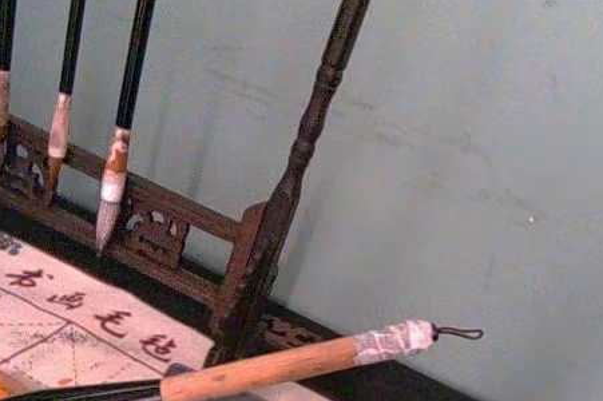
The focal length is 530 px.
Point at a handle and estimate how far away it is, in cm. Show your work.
Location: (411, 337)
Edge pixels: (161, 396), (434, 332)
Size in the image = √((434 - 161)² + (396 - 332)²) = 280 px
Physical size ≈ 11.6 cm
Distance = focal length × physical size / size in the image = 530 × 11.6 / 280 = 22.0 cm
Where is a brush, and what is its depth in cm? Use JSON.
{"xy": [114, 181], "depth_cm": 30.5}
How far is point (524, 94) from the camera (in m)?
0.358
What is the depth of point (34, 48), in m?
0.449
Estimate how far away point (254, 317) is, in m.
0.336
